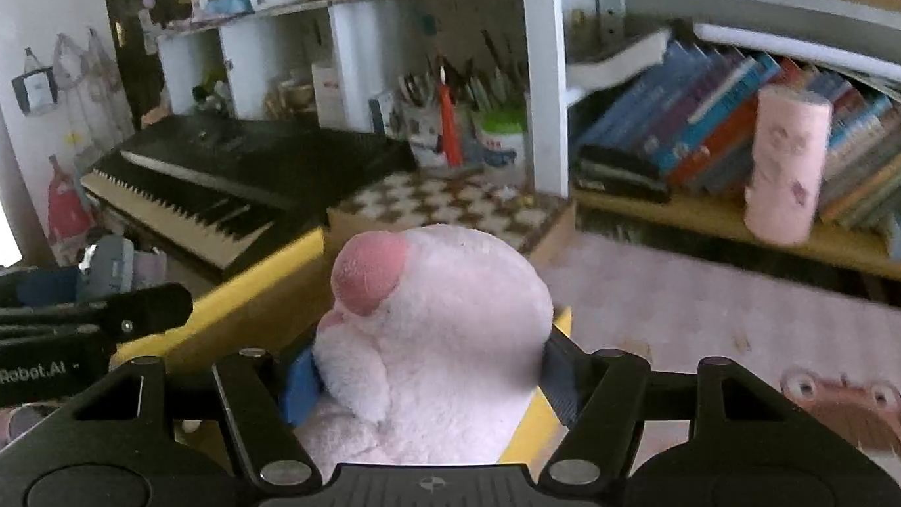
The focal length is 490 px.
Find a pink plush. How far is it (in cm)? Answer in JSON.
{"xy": [427, 350], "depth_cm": 10.6}
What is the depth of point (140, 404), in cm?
6.6
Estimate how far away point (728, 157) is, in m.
0.518
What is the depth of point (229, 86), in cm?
108.6
